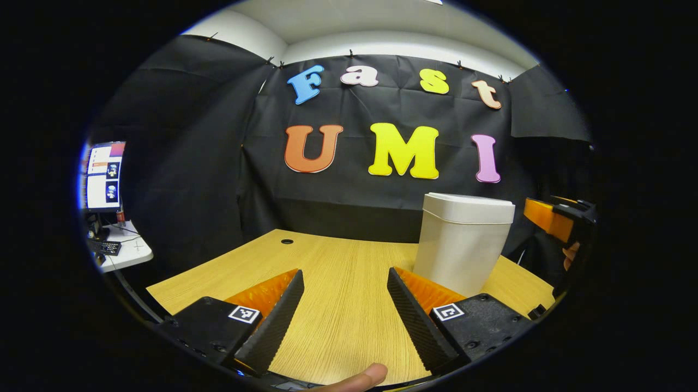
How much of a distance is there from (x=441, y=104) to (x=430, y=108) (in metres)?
0.10

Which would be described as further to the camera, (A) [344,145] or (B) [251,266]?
(A) [344,145]

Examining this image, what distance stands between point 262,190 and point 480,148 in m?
1.29

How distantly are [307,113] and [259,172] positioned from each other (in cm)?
47.3

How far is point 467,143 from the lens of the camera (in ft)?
2.60

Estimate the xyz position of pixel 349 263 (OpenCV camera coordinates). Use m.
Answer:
(0.011, 0.241, 0.555)

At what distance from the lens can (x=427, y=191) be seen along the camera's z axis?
0.81 meters

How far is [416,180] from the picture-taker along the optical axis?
0.82 m

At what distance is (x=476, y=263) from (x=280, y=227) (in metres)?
0.88

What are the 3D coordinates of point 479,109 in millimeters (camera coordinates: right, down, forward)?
(907, -712, 768)

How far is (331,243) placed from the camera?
72.5cm

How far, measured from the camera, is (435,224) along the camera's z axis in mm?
360

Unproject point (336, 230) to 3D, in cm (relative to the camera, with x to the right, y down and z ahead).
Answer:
(-4.8, 16.6, 83.3)

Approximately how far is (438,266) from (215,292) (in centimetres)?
51.8

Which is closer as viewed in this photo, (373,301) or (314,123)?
(373,301)

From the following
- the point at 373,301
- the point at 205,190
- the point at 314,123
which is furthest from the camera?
the point at 314,123

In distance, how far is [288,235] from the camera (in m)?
0.77

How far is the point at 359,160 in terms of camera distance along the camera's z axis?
84.7cm

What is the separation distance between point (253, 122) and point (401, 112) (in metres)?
0.89

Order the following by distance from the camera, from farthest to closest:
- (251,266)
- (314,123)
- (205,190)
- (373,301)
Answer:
(314,123)
(205,190)
(251,266)
(373,301)

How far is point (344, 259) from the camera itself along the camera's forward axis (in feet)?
1.91

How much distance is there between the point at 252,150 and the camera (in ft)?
2.83

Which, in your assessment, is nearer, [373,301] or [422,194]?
[373,301]
